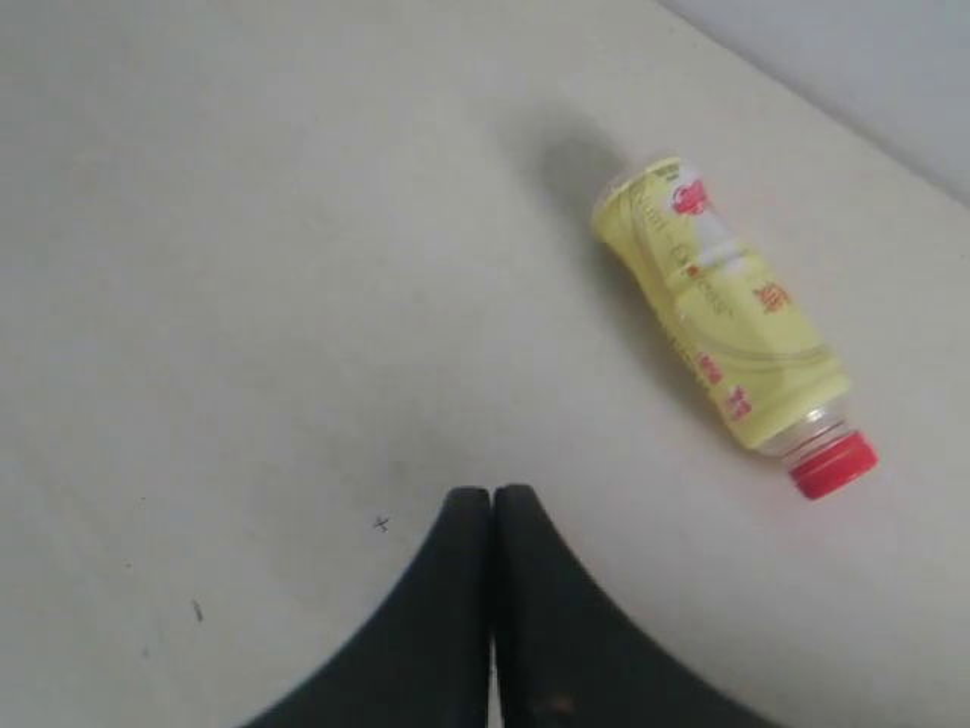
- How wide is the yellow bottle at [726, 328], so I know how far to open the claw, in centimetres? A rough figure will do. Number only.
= 6
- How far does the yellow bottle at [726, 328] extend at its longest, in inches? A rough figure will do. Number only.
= 8
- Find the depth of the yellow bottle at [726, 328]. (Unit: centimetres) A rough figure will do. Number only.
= 39
